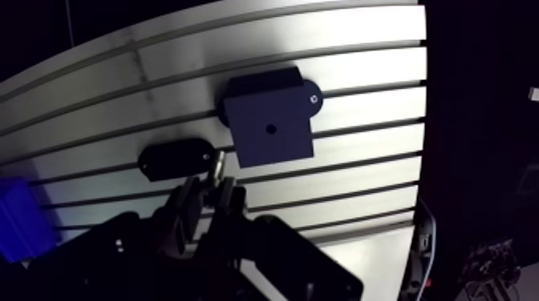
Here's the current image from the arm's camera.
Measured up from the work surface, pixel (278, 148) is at seven centimetres.
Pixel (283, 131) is seven centimetres above the work surface.
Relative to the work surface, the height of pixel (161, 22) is zero centimetres.
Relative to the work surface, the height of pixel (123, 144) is zero centimetres.
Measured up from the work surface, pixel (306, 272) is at twenty-six centimetres.
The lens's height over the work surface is thirty-three centimetres.
